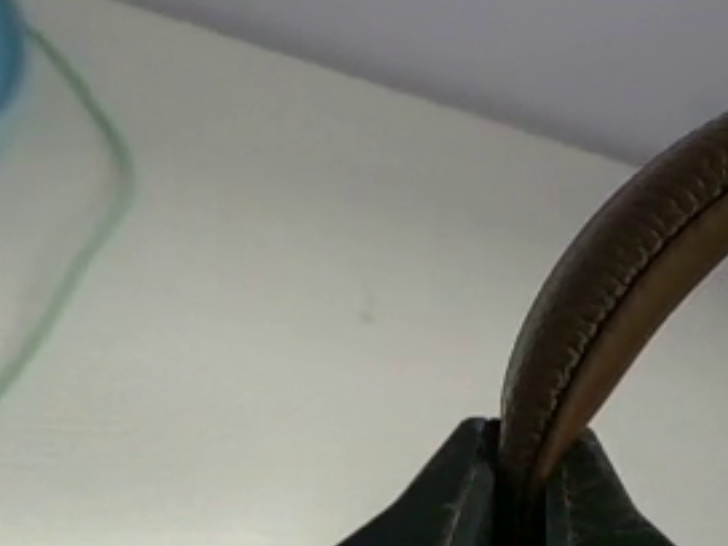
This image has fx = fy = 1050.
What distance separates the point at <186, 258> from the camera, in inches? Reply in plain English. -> It's 23.0 inches away.
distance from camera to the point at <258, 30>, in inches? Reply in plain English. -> Around 27.4 inches.
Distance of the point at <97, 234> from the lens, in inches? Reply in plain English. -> Approximately 22.2 inches.
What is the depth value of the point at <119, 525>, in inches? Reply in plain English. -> Estimated at 19.3 inches.
